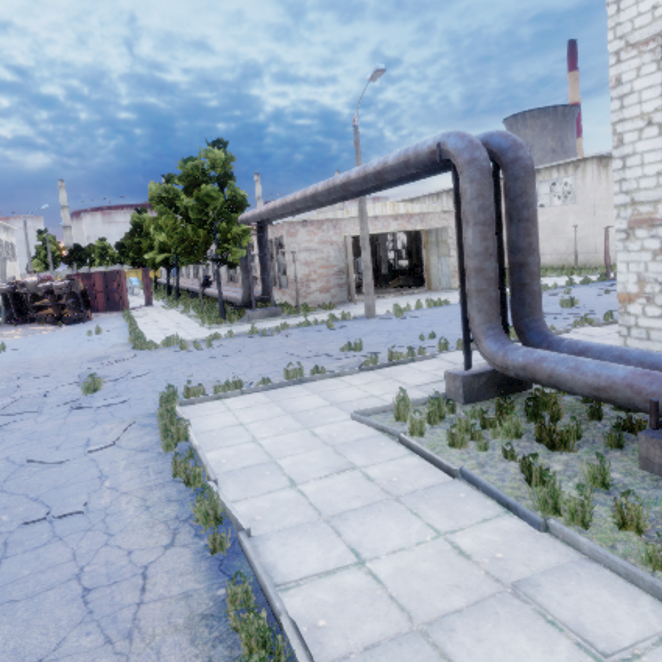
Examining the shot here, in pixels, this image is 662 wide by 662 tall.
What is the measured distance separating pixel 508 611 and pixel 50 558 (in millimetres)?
4968

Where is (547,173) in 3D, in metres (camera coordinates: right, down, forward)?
(16.38, -12.14, 38.29)

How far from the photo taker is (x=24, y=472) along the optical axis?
8.32 meters

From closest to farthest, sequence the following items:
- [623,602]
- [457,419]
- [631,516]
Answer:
[623,602] → [631,516] → [457,419]

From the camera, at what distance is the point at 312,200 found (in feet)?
51.6

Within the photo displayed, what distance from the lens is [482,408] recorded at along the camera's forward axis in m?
9.29

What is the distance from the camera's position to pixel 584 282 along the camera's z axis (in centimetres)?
2856

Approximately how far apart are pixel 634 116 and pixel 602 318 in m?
9.07

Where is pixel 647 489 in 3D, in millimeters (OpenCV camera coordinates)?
(3859, 1913, 6579)

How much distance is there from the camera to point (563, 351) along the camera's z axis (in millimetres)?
9174

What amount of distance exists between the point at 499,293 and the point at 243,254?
16647 millimetres

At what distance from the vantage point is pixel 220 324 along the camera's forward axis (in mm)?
23632

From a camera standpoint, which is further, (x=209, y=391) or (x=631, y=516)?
(x=209, y=391)

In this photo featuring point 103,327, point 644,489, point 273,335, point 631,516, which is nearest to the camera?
point 631,516

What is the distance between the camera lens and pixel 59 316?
101 ft

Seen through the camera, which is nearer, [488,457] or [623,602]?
[623,602]

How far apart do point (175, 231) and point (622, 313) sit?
19417 millimetres

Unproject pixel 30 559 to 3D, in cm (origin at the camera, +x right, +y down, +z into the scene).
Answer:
(-353, 265, 584)

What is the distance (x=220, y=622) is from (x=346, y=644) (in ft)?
3.74

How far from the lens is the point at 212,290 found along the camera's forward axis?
1288 inches

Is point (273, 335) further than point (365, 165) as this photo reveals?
Yes

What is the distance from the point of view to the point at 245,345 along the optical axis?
18577 millimetres

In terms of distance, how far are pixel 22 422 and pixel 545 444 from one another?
10702 millimetres
